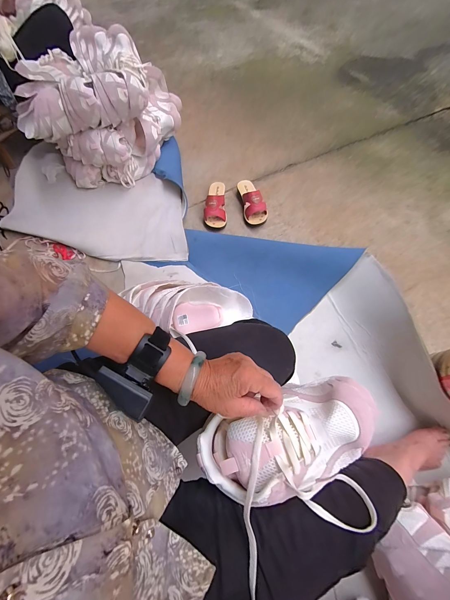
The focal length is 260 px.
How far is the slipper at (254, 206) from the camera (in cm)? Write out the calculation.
Edge pixels: (247, 179), (258, 226)
Real size across the line of sight ≈ 17.9 cm
Size in the image = √((258 − 247)² + (226 − 179)²) = 48 px
Depth = focal length × real size ÷ size in the image = 260 × 17.9 ÷ 48 = 97.0 cm
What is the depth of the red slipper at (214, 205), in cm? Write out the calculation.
Edge pixels: (214, 182), (214, 229)
Real size across the line of sight ≈ 18.1 cm
Size in the image = 229 − 182 = 47 px
Depth = focal length × real size ÷ size in the image = 260 × 18.1 ÷ 47 = 100.1 cm
